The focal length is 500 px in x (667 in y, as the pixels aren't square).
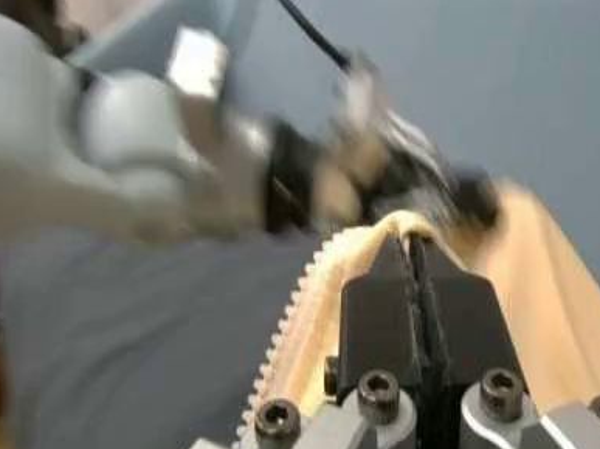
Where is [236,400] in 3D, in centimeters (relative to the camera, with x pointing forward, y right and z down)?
(57.6, -7.1, 15.0)

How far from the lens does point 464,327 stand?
107 millimetres

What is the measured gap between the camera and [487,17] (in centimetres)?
62.7

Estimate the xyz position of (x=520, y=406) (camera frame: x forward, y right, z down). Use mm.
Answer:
(86, 40, 25)

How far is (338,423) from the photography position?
0.267 ft

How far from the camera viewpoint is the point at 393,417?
9.0cm

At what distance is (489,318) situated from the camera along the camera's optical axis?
0.109 m

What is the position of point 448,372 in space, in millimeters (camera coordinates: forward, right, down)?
(96, 29, 22)

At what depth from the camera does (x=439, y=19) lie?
693mm

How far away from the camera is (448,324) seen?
0.109 meters

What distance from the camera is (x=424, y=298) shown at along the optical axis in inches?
4.78

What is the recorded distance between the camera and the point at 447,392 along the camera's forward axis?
0.309 feet
